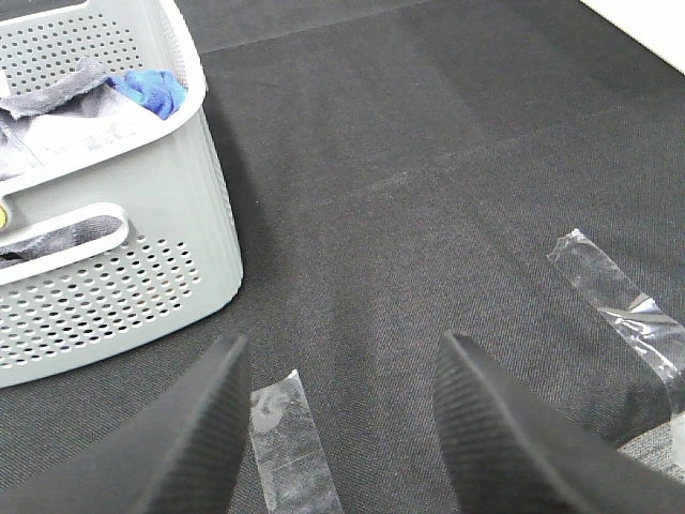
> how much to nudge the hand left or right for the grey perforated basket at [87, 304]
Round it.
Left: 17 centimeters.
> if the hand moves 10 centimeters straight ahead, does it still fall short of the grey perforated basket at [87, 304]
Yes.
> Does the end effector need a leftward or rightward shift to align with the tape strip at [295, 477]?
Left.
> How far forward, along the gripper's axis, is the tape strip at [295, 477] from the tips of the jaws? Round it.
Approximately 17 centimeters.
